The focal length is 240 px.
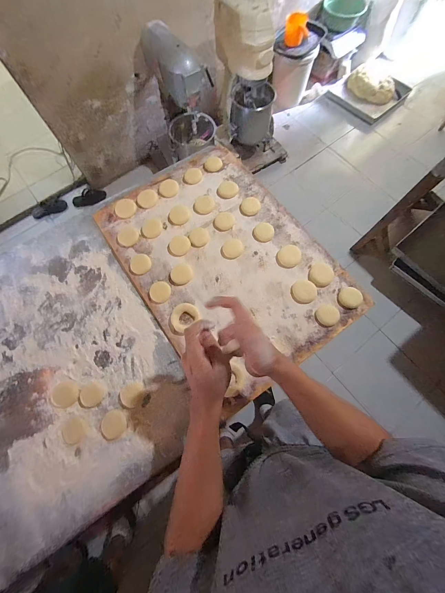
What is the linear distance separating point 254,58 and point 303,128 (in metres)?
1.06

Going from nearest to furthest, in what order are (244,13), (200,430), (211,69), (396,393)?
(200,430), (244,13), (396,393), (211,69)

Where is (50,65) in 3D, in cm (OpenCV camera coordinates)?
(-84.4, -113.2, 117.7)

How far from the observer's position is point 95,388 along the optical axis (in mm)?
508

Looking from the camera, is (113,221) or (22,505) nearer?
(22,505)

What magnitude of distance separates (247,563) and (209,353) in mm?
218

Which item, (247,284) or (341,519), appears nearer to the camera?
(341,519)

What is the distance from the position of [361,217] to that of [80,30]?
1.78m

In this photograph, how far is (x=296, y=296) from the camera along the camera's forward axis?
0.56m

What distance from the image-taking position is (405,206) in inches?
48.92

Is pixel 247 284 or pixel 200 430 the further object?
pixel 247 284

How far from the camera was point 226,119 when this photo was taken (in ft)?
5.31

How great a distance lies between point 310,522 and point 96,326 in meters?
0.51

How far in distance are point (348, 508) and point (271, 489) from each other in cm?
12.1

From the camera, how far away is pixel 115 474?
0.46m

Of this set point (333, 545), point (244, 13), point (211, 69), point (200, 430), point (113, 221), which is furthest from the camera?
point (211, 69)

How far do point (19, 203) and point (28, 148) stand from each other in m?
0.39

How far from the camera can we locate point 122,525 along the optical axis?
1091 millimetres

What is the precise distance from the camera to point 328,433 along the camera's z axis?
370 mm

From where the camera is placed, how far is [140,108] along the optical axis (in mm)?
1533

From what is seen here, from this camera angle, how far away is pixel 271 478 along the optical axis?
14.21 inches

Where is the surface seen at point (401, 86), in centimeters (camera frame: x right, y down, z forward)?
(137.7, -161.3, 185.0)

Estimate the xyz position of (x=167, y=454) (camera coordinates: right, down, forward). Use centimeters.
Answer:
(-10.8, 31.2, 47.4)
